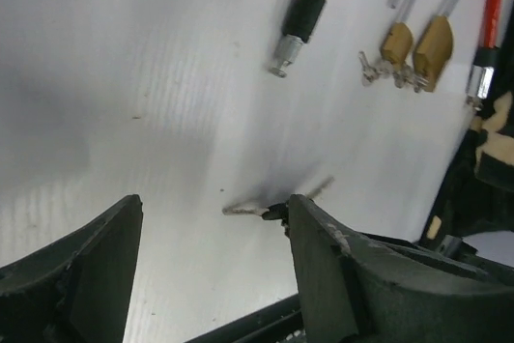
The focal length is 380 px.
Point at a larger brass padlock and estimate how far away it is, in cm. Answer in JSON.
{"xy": [433, 52], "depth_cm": 33.5}
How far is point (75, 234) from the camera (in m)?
0.10
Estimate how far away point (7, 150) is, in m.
0.14
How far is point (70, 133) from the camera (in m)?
0.15
